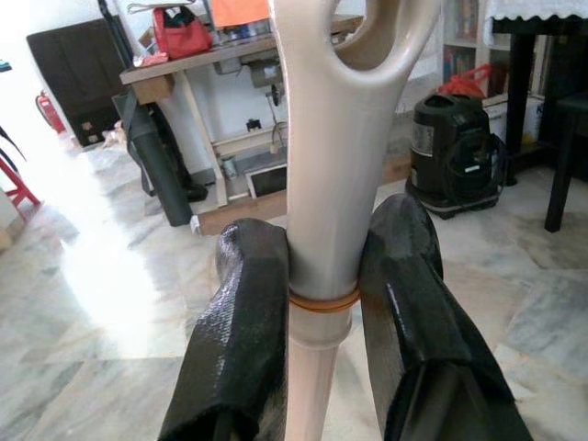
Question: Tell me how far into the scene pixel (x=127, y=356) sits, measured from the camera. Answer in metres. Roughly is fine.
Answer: Approximately 1.17 metres.

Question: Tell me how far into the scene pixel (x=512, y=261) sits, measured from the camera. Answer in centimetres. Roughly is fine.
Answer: Pixel (x=512, y=261) sits about 117 centimetres away.

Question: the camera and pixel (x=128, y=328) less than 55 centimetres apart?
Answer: No.

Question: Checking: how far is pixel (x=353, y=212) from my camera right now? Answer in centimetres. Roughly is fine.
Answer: The camera is 8 centimetres from pixel (x=353, y=212).

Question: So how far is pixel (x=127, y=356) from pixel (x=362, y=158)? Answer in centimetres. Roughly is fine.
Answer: Roughly 131 centimetres in a straight line.

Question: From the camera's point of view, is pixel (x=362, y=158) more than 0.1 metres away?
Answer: No.

